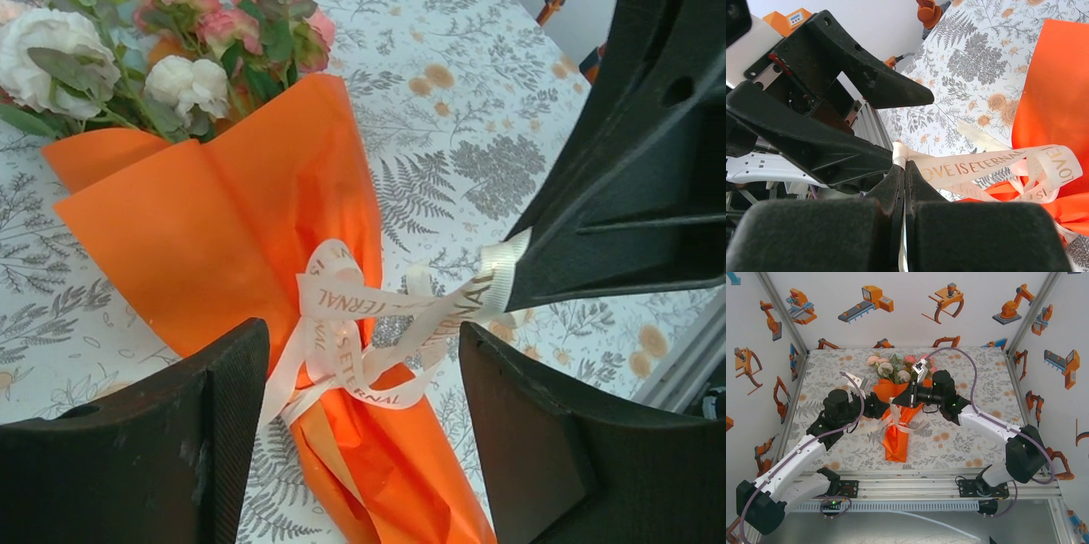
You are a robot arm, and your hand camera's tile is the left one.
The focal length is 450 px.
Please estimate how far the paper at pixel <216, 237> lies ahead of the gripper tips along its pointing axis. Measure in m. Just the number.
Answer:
0.115
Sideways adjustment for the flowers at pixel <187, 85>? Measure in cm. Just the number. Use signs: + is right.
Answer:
-15.0
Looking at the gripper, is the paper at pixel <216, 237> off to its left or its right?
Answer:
left
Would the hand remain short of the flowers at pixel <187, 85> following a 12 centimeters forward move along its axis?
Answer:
Yep
